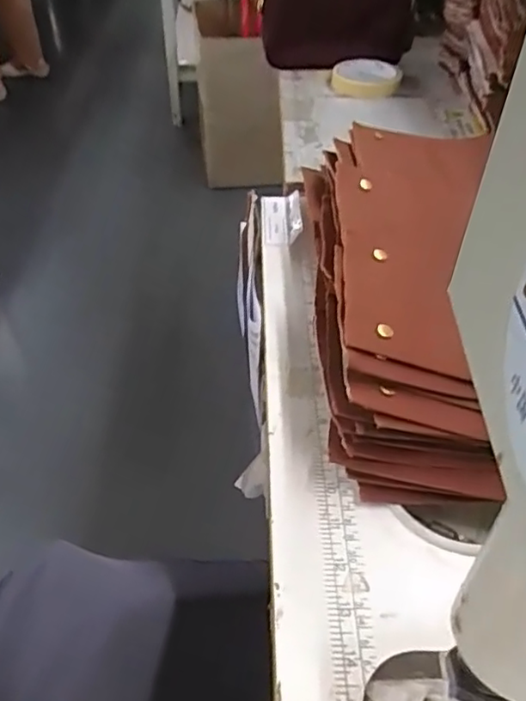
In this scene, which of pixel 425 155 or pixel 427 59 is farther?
pixel 427 59

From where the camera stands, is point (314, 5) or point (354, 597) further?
point (314, 5)

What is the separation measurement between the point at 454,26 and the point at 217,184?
117.8 cm

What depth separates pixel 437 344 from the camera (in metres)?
0.388

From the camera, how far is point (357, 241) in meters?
0.437

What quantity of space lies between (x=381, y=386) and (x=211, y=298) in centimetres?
177.4

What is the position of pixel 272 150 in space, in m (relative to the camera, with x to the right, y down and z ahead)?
(0.023, -0.515, 1.564)

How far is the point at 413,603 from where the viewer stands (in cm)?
33.5

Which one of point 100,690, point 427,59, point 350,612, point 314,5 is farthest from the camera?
point 427,59

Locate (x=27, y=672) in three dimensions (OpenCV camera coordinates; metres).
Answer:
(-0.182, 0.248, 0.462)

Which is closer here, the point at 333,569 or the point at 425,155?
the point at 333,569

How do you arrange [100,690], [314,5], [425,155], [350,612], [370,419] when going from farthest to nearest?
1. [314,5]
2. [425,155]
3. [100,690]
4. [370,419]
5. [350,612]

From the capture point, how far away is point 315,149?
0.686 meters

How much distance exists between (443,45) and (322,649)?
2.512 ft

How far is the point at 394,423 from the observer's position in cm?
36.7

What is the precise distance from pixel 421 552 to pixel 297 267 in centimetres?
27.9

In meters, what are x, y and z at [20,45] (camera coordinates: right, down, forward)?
(-0.859, -1.078, 2.123)

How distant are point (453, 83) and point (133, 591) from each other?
67.3cm

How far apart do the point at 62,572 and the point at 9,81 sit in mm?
2159

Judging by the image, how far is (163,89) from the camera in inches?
82.47

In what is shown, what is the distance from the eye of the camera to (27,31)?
2.080m

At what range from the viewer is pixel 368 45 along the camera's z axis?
795mm

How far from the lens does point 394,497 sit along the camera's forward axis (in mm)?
381
